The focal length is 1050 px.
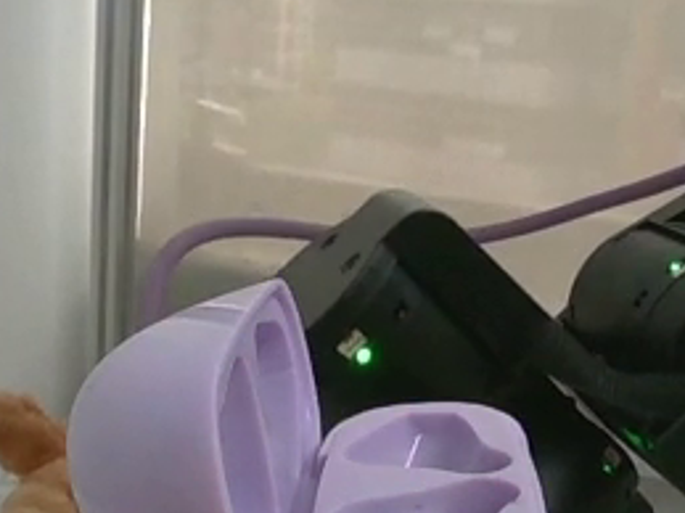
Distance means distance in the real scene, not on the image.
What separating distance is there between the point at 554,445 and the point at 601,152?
58.6 centimetres

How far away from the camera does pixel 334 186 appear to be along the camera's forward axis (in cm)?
95.9

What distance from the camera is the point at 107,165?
38.88 inches

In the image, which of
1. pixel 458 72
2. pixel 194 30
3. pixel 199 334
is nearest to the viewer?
pixel 199 334

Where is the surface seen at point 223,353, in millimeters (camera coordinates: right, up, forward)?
(-9, -8, 82)

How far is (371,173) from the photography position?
940 mm

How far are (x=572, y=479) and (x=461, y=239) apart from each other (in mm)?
78

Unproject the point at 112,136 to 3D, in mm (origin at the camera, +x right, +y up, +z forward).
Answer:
(-211, 111, 981)

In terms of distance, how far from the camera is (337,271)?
10.80 inches

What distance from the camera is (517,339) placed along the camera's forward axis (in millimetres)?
279

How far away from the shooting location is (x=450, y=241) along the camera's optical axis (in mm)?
270

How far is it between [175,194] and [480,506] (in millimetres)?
976

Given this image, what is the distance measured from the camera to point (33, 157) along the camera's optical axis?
0.950 metres

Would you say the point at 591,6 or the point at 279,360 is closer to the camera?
the point at 279,360

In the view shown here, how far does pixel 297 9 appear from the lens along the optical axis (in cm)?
94.5

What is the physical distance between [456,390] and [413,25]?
66.8cm

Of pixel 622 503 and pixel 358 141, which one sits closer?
pixel 622 503

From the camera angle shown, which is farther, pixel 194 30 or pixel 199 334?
pixel 194 30

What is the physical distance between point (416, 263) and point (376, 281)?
0.013 meters

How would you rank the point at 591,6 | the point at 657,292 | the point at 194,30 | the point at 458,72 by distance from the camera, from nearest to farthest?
the point at 657,292 → the point at 591,6 → the point at 458,72 → the point at 194,30

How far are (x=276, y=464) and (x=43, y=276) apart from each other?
937 millimetres

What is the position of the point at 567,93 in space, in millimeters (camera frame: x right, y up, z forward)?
(186, 133, 848)

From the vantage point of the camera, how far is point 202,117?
39.79 inches
